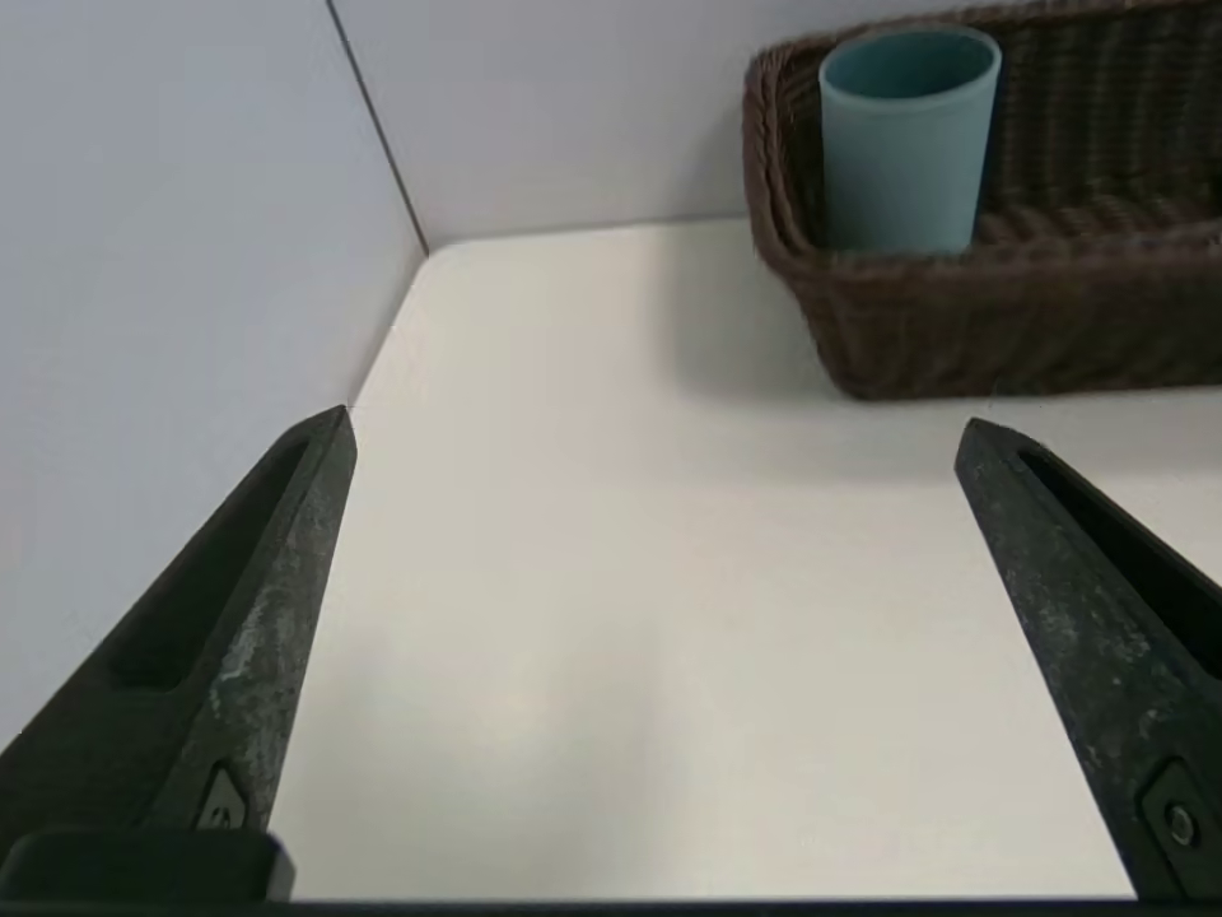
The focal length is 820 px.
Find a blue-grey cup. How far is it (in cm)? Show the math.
Position in the image: (912, 78)
Endpoints: (824, 139), (987, 139)
Apparent size = 987 − 824 = 163 px
Physical size ≈ 6.7 cm
Depth = focal length × physical size / apparent size = 820 × 6.7 / 163 = 33.7 cm
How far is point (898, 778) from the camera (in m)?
0.27
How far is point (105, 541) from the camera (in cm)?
29.0
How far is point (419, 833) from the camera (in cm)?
28.6
